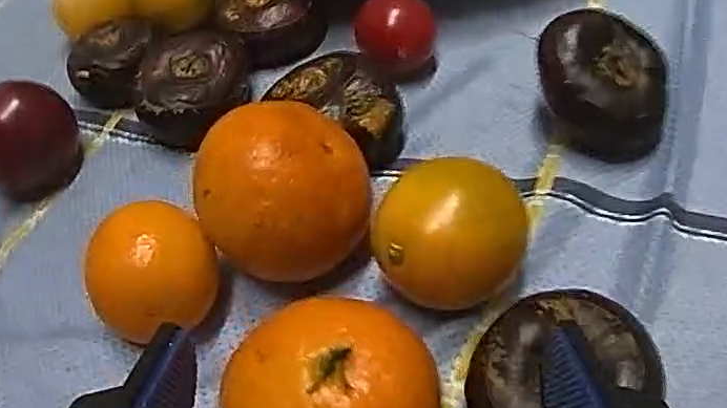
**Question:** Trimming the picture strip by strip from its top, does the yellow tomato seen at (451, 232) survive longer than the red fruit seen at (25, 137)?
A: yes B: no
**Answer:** A: yes

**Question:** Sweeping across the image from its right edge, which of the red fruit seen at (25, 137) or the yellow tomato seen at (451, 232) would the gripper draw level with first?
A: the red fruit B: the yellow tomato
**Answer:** B: the yellow tomato

